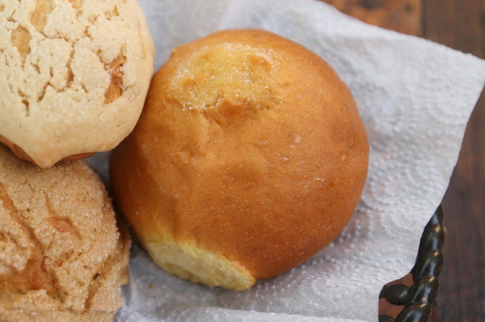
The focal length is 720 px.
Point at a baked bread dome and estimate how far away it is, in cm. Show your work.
Pixel: (240, 159)
Endpoints: (161, 266), (318, 57)
Apparent span = √((318 − 161)² + (266 − 57)²) = 261 px
True span ≈ 10.0 cm
Distance from the camera = focal length × true span ÷ apparent span = 720 × 10.0 ÷ 261 = 27.6 cm
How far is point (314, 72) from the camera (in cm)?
28.3
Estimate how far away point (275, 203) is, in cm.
26.8
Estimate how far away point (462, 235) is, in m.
0.335
